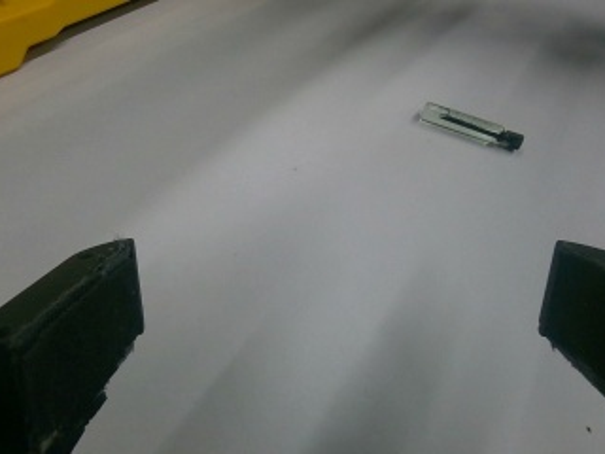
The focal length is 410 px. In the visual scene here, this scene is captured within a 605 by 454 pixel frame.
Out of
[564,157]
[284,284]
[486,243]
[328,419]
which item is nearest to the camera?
[328,419]

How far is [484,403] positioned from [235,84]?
186 mm

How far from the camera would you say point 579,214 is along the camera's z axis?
191 mm

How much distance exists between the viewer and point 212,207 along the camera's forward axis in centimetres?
16.8

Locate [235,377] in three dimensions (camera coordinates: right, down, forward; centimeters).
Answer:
(-2.1, 4.7, 12.9)

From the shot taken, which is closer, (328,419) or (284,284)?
(328,419)

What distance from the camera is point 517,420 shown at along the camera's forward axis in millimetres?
131

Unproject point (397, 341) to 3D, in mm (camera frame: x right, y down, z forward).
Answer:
(33, 40, 143)

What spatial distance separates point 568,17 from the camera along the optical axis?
0.321 metres

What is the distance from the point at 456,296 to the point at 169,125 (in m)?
0.148

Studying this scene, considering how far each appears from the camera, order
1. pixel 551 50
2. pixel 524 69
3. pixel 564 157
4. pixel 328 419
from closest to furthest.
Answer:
pixel 328 419
pixel 564 157
pixel 524 69
pixel 551 50

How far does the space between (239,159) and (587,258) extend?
0.143m

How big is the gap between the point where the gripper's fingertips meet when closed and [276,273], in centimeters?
4.6

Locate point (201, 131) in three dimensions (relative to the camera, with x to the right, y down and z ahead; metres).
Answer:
(-0.048, -0.045, 0.195)

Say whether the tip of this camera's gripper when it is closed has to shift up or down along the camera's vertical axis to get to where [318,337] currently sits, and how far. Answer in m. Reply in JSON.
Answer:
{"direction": "down", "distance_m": 0.030}

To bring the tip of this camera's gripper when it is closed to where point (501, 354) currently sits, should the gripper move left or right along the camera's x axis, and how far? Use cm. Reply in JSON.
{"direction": "right", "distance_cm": 6.0}

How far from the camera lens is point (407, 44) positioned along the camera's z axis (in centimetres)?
26.7

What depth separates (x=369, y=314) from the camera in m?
0.148

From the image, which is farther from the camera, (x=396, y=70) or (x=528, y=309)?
(x=396, y=70)

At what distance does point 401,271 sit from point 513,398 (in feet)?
0.185

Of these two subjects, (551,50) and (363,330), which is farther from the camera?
(551,50)

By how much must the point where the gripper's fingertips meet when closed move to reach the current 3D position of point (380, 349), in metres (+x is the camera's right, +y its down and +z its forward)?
(0.017, 0.034, 0.027)

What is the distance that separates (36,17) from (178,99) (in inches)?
3.13

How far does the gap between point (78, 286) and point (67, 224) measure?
10.1 cm

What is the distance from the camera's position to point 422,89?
9.33 inches

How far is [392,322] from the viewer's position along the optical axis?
0.481 feet

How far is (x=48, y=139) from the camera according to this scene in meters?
0.180
